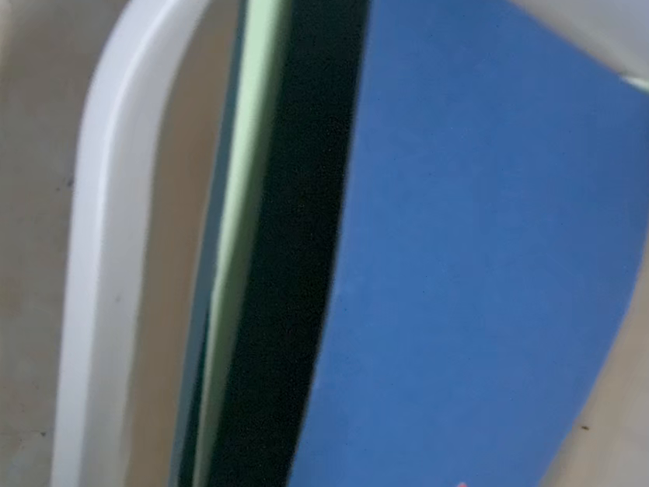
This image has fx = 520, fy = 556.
<question>please estimate depth for the surface at (528, 276)
A rough figure will do.</question>
<answer>12 cm</answer>
<question>What is the depth value of the surface at (476, 55)? A rough figure will do.</question>
<answer>9 cm</answer>
<question>Estimate the distance that separates the surface at (322, 385) and the surface at (476, 55). A rough figure will do.</question>
<answer>6 cm</answer>
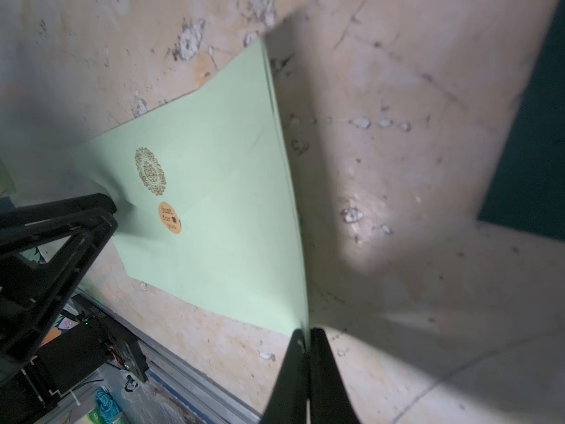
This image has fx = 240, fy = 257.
<question>please estimate depth for the surface at (428, 245)
A rough figure will do.</question>
<answer>7 cm</answer>
<question>What is the depth value of the surface at (76, 362)? A rough figure will do.</question>
<answer>33 cm</answer>
<question>Estimate the distance that separates the surface at (56, 121) and the surface at (428, 245). A rough figure will do.</question>
<answer>26 cm</answer>
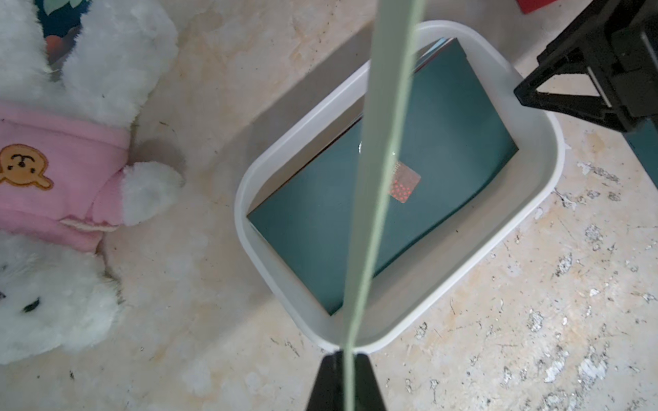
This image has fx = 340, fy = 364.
<question>please estimate depth for the surface at (515, 306)
A rough figure will do.</question>
<answer>30 cm</answer>
<question>What is the depth value of the surface at (178, 330)? A rough figure will do.</question>
<answer>34 cm</answer>
<question>Estimate the distance that separates the surface at (515, 306) and the surface at (651, 307). A rough figure will do.</question>
<answer>11 cm</answer>
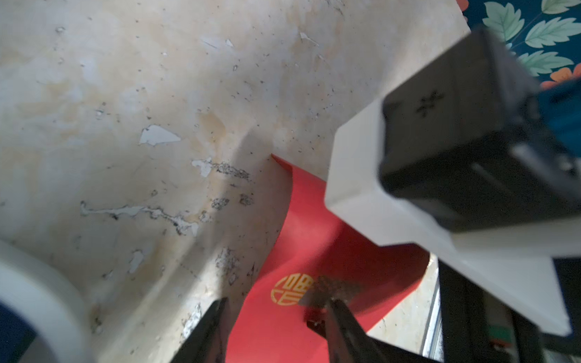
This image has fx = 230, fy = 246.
<question>please estimate depth for the surface at (256, 358)
A rough figure will do.</question>
<answer>14 cm</answer>
<question>What is the depth value of the surface at (167, 193)? A rough figure will do.</question>
<answer>13 cm</answer>
<question>Estimate the distance that separates the surface at (245, 276) and the surface at (347, 85). A rough figure will do.</question>
<answer>18 cm</answer>
